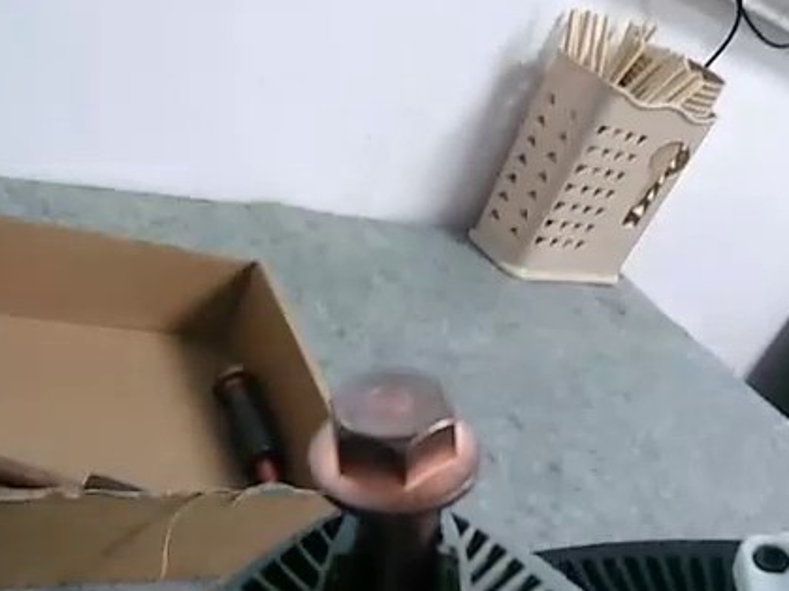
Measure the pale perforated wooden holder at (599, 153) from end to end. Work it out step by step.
Actual size ≈ 15.4 cm
Edge pixels: (543, 280), (630, 96)
Size in pixels = √((630 − 543)² + (280 − 96)²) = 204 px
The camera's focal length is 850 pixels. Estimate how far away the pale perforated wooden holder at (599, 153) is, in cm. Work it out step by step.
Depth = focal length × actual size ÷ size in pixels = 850 × 15.4 ÷ 204 = 64.2 cm
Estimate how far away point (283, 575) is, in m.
0.12
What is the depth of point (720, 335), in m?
1.12
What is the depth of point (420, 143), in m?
0.66
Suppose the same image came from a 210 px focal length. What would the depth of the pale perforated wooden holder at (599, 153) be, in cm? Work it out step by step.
Depth = focal length × actual size ÷ size in pixels = 210 × 15.4 ÷ 204 = 15.9 cm
